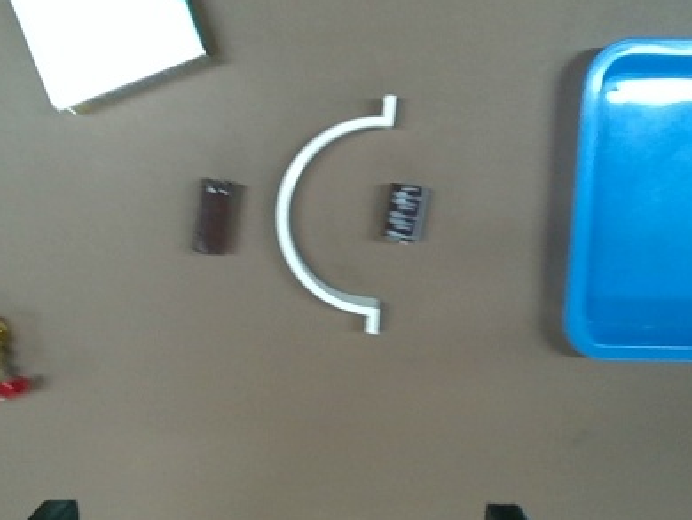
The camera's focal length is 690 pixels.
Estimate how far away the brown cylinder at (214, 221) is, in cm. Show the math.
True span ≈ 6.0 cm
Opposite edges: (211, 252), (218, 181)
Span in the image = √((218 − 211)² + (252 − 181)²) = 71 px
Depth = focal length × true span ÷ span in the image = 690 × 6.0 ÷ 71 = 58.3 cm
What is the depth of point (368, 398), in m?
0.631
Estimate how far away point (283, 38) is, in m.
0.573
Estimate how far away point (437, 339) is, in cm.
62.0
